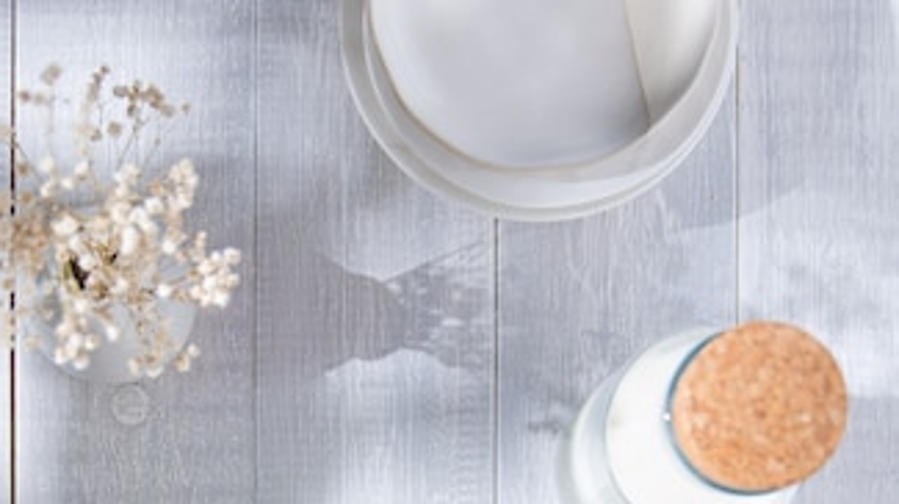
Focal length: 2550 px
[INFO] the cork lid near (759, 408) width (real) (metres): 0.068
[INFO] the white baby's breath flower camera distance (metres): 1.011
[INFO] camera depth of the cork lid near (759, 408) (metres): 0.987
